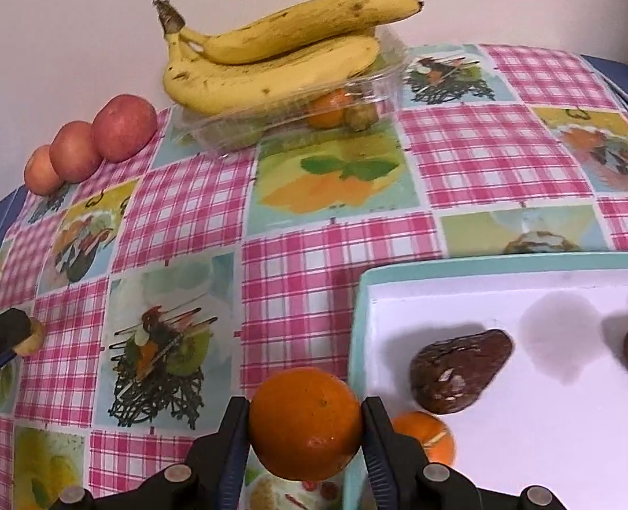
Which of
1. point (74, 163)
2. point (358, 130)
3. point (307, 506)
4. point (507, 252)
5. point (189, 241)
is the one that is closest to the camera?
point (307, 506)

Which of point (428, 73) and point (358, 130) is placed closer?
point (358, 130)

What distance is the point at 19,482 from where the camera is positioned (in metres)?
0.182

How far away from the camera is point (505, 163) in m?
0.220

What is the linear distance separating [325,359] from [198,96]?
20.9 centimetres

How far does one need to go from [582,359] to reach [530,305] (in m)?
0.043

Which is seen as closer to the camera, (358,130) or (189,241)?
(189,241)

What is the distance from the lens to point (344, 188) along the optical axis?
9.44 inches

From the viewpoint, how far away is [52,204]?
38.0 centimetres

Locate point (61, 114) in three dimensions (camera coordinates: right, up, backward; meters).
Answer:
(-0.355, 0.223, -0.389)

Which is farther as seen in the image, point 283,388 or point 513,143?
point 513,143

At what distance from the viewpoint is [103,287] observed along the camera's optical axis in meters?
0.258

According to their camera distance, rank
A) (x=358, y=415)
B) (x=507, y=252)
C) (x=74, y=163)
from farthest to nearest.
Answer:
(x=74, y=163) → (x=507, y=252) → (x=358, y=415)

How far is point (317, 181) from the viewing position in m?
0.250

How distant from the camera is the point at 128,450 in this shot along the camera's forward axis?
7.16 inches

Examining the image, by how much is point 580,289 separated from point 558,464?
0.098 metres

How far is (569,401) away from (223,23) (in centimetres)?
44.6

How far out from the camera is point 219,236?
24.5 centimetres

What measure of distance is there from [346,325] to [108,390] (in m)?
0.175

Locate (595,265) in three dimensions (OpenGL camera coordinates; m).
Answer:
(0.154, 0.002, -0.150)

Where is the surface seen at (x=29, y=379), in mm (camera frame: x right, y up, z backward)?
(-266, -103, -237)

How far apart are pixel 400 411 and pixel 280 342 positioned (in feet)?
0.257

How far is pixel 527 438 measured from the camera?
13.3 cm
